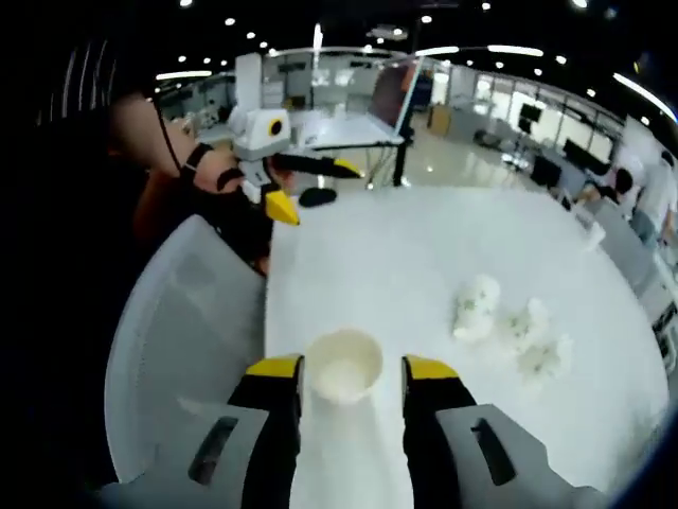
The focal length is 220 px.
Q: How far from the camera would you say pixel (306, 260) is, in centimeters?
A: 40.6 centimeters.
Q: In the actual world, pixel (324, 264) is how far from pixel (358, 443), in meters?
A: 0.294 meters.
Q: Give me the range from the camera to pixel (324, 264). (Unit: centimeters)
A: 40.0 centimeters.
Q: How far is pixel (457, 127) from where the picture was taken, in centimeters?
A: 410.8 centimeters.
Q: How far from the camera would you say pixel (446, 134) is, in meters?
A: 4.304 meters.
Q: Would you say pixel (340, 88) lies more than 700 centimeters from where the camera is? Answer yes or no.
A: No.
